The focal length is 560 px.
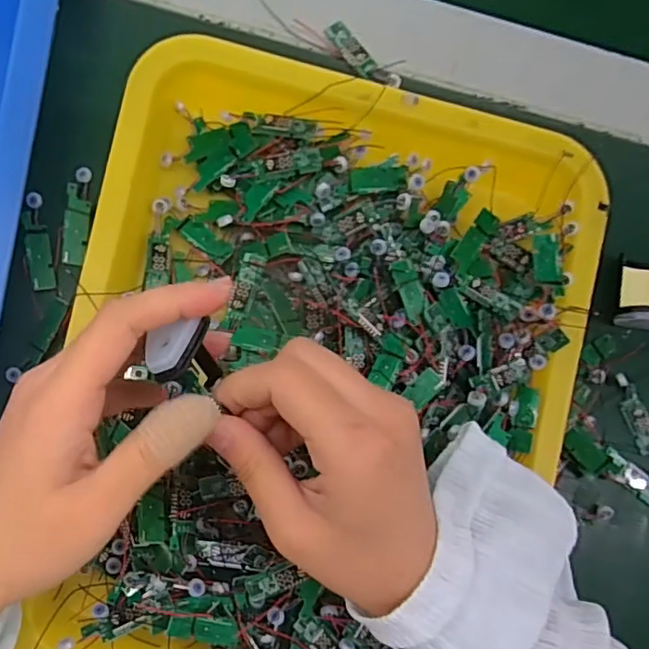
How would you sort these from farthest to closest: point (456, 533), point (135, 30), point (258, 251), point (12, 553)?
1. point (135, 30)
2. point (258, 251)
3. point (456, 533)
4. point (12, 553)

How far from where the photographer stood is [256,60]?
31.0 centimetres

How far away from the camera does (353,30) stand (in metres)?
0.361

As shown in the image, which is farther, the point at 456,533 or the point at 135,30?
the point at 135,30

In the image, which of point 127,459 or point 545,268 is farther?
point 545,268

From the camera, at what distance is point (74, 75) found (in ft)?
1.076

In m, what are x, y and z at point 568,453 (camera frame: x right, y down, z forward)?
(0.136, 0.077, 0.344)

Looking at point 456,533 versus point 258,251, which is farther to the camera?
point 258,251

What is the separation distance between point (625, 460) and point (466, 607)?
197 millimetres

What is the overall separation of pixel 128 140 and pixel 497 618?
27.5 centimetres

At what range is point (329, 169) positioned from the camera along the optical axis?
33.0 centimetres

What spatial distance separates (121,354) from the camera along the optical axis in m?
0.179

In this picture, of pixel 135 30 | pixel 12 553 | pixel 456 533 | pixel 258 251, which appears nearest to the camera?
pixel 12 553

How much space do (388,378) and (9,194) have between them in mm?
202

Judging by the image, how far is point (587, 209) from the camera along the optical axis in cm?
34.6

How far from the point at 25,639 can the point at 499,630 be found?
213 mm

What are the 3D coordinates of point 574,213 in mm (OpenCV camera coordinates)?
(130, -56, 347)

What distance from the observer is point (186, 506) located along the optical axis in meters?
0.258

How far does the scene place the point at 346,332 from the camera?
0.299 metres

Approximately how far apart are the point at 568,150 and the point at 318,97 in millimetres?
137

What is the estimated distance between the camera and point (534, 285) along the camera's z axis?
1.101 feet

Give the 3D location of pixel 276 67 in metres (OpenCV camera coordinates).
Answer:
(-0.029, -0.128, 0.313)

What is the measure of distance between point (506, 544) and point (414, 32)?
0.958 ft
